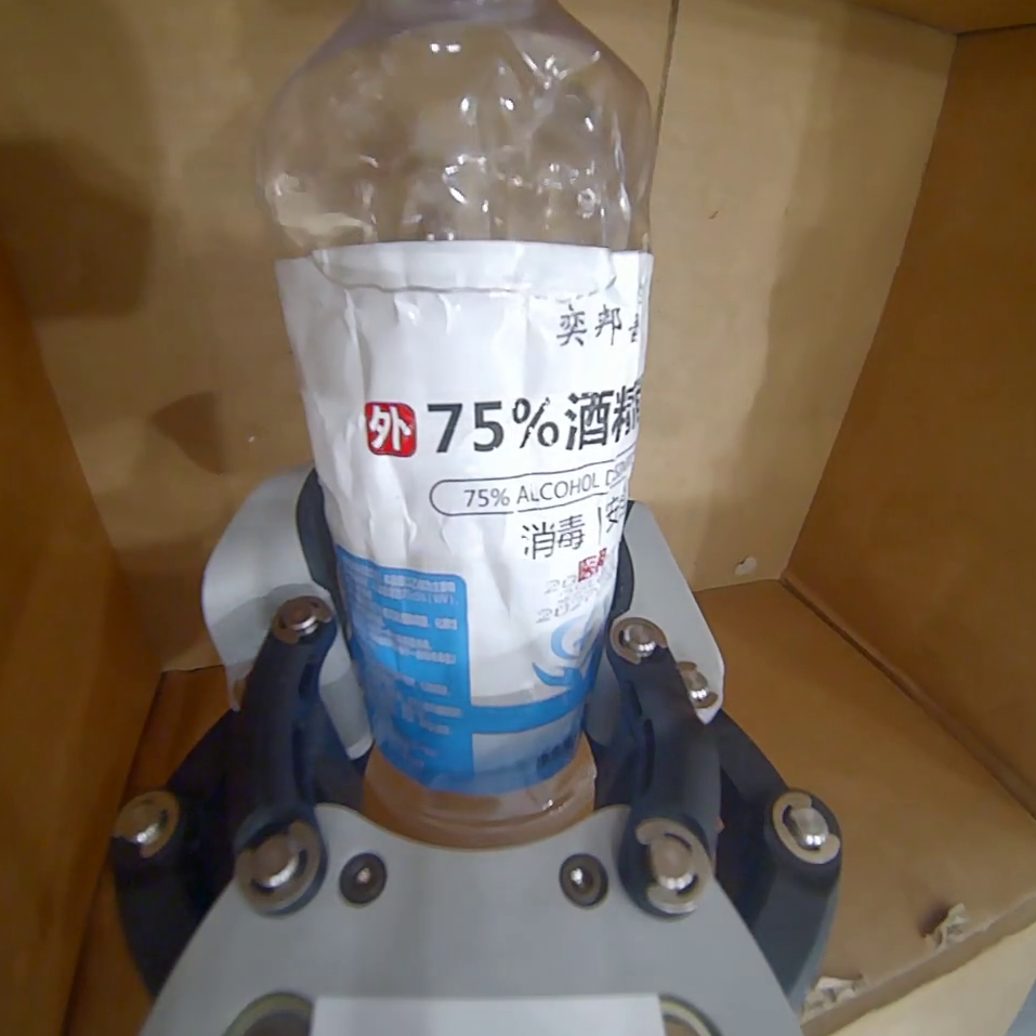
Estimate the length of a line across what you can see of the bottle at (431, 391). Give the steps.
True span ≈ 5.3 cm
Edges: (302, 391), (639, 391)
Span in pixels = 639 - 302 = 337 px
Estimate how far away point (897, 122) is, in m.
0.165
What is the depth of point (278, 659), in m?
0.080
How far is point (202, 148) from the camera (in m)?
0.130
